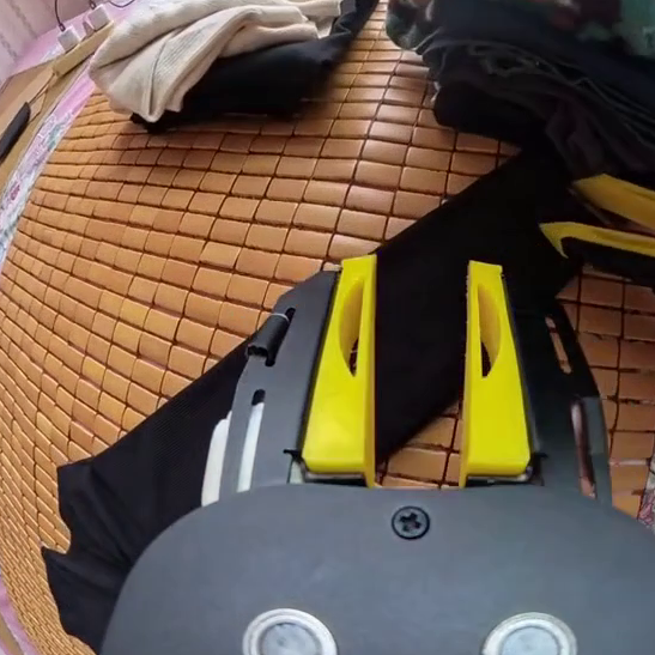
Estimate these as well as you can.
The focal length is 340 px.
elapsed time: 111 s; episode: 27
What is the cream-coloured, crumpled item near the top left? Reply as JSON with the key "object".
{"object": "piece of clothing"}
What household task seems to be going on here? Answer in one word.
Folding
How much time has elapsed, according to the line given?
The elapsed time is 111 s.
Please verify whether the lens is less than 12 centimetres from the spot at pixel column 156, row 462. (yes/no)
no
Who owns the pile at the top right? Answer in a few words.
Can't tell from the photo.
